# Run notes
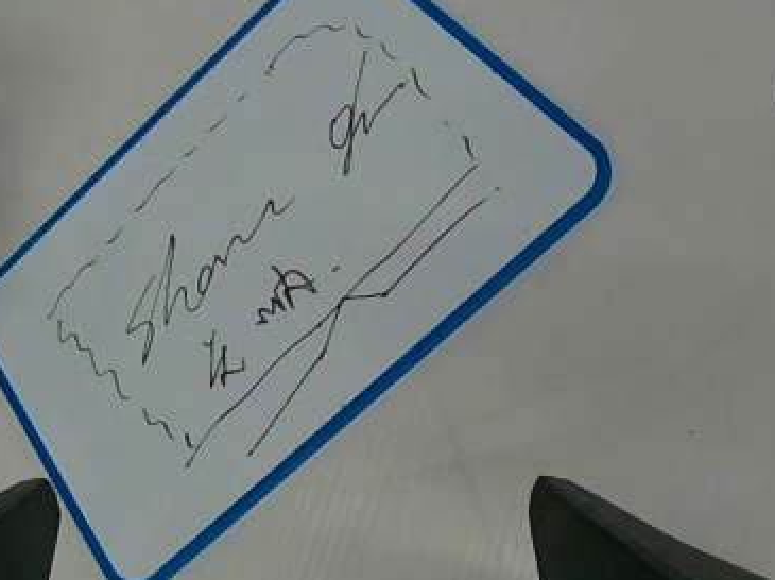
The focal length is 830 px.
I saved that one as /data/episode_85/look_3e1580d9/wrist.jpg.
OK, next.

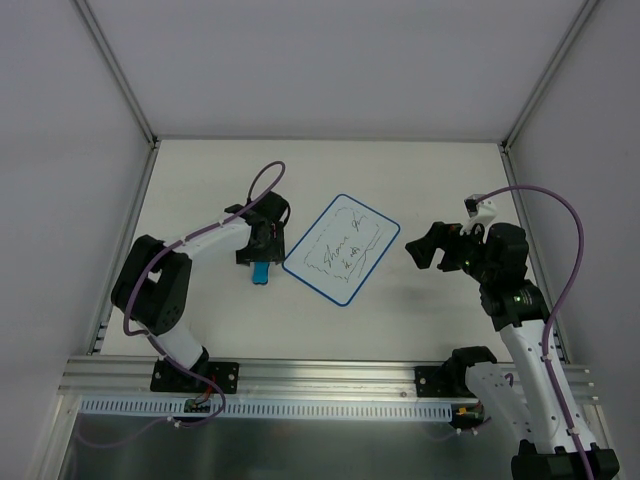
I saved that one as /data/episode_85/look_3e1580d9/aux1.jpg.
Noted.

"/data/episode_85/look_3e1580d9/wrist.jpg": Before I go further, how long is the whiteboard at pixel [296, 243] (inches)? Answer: 11.7 in.
